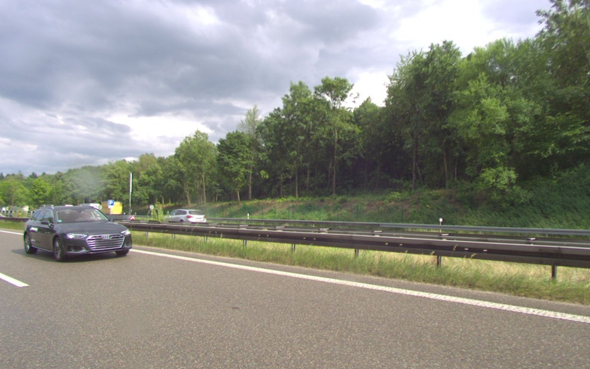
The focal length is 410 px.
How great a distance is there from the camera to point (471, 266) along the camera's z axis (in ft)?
26.9

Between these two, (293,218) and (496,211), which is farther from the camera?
(293,218)

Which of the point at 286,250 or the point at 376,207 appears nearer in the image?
the point at 286,250

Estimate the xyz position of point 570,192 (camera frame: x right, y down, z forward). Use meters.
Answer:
(19.95, 0.58, 28.68)

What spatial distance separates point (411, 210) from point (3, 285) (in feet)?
110

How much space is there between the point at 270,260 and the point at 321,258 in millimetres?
1506

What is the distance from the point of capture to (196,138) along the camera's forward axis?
256ft

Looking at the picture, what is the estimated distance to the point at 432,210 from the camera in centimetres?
3559

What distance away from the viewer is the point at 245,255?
10800 millimetres

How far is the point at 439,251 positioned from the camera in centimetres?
754

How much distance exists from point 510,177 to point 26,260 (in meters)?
29.7

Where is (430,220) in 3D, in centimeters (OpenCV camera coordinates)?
(1127, 289, 3320)

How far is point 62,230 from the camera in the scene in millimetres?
11519

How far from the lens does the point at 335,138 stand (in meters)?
59.2

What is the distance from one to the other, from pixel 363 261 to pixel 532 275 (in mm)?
3095

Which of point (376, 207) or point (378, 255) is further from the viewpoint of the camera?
point (376, 207)

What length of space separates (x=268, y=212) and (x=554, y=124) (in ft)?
111

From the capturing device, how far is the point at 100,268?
385 inches

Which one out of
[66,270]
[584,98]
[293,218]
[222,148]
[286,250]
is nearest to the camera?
[66,270]

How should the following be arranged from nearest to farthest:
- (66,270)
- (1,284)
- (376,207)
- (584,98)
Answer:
(1,284)
(66,270)
(584,98)
(376,207)

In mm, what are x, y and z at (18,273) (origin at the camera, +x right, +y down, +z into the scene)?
(-6172, 1932, 9260)

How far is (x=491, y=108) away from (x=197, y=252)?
23.5 meters

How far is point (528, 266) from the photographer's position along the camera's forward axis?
25.6ft
